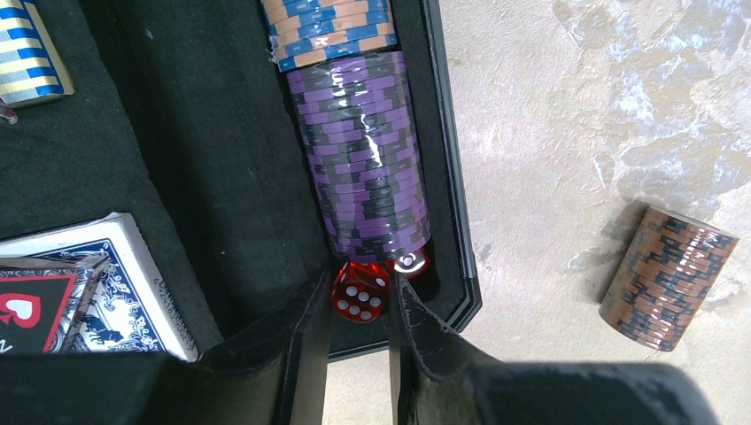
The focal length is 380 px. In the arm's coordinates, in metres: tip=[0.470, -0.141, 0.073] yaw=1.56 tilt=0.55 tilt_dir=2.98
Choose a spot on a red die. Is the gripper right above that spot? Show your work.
Red die: pixel (360, 285)
Spot straight below the gripper: (361, 277)
Gap right in the picture ~ -0.001 m
Gap up in the picture ~ 0.001 m
Picture right, in the arm's axes = (cos(yaw), sin(yaw)) = (cos(1.56), sin(1.56)) = (0.011, 1.000)
Picture up, in the arm's axes = (-sin(yaw), cos(yaw)) = (-1.000, 0.011)
Move = gap right * picture right + gap up * picture up = -0.001 * (0.011, 1.000) + 0.001 * (-1.000, 0.011) = (-0.001, -0.001) m
Goal = tip + move = (0.470, -0.141) + (-0.001, -0.001) = (0.469, -0.142) m
Distance to move = sqrt((-0.001)**2 + (-0.001)**2) = 0.001 m
Lined up (within 0.02 m)? 0.001 < 0.02, so yes
